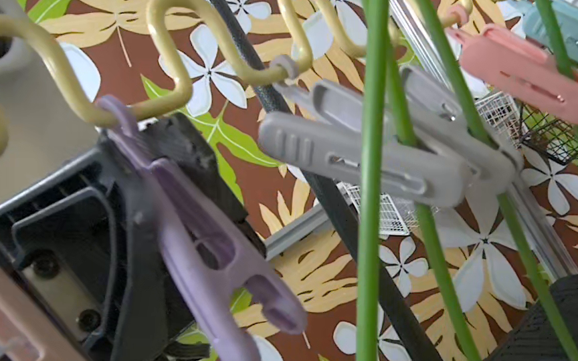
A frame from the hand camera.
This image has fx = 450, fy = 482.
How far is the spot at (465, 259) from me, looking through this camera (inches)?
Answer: 30.8 inches.
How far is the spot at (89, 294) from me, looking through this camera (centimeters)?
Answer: 15.2 centimeters.
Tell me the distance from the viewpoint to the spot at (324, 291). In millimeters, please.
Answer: 735 millimeters.
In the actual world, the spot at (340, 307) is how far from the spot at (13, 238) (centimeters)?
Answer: 63.6 centimeters.
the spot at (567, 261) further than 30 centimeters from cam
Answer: Yes.
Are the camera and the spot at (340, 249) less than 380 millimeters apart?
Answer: No.
